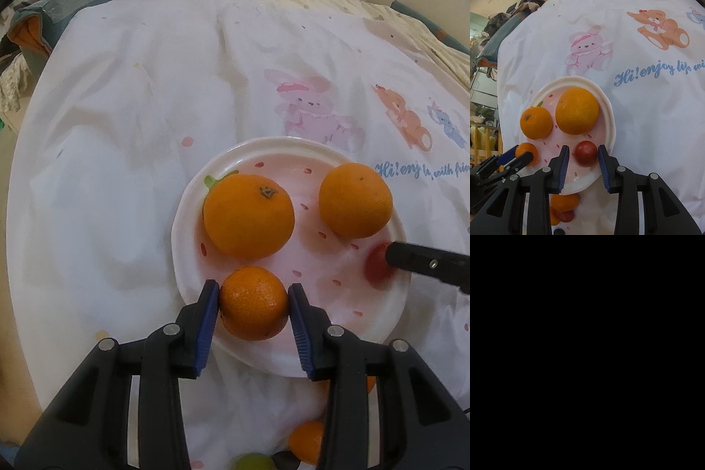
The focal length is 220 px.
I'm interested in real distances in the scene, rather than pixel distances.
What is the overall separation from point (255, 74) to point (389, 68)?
0.325 m

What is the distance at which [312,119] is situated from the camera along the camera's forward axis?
219 millimetres

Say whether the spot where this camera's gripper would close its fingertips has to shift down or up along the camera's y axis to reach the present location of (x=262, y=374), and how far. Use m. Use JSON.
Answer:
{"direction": "down", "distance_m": 0.067}

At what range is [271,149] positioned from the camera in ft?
0.617

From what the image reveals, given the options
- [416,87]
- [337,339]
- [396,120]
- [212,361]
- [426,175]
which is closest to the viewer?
[337,339]

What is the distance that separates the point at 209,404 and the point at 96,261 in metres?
0.130

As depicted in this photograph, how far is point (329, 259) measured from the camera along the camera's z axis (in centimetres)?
17.5

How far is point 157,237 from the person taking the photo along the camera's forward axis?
0.509ft

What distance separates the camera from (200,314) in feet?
0.291

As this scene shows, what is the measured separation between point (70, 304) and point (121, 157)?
0.135 meters

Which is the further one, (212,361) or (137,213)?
(137,213)

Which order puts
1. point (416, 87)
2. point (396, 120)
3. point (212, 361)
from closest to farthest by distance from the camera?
point (212, 361) < point (396, 120) < point (416, 87)

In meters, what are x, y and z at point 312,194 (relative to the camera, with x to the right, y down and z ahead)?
(0.069, -0.037, 0.191)

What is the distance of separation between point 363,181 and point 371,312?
10.4 cm

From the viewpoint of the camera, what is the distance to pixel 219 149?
18.7 centimetres

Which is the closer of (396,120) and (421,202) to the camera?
(421,202)

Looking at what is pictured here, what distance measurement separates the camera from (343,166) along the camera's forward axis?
158 mm

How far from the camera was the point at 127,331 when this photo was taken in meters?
0.129

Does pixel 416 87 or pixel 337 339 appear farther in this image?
pixel 416 87

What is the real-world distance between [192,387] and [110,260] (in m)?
0.107

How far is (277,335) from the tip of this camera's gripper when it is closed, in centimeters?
4.4

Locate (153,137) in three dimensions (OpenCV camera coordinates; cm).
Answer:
(-7.9, -9.2, 18.7)

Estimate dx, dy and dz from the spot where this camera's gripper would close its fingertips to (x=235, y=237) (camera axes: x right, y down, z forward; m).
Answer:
(-0.010, -0.032, 0.005)

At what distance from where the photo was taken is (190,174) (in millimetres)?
175

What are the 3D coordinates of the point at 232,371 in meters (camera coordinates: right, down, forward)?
(-0.004, 0.095, 0.134)

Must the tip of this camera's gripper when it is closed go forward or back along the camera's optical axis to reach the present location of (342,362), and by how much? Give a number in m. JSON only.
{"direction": "back", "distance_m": 0.074}

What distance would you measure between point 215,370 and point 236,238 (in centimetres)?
9.2
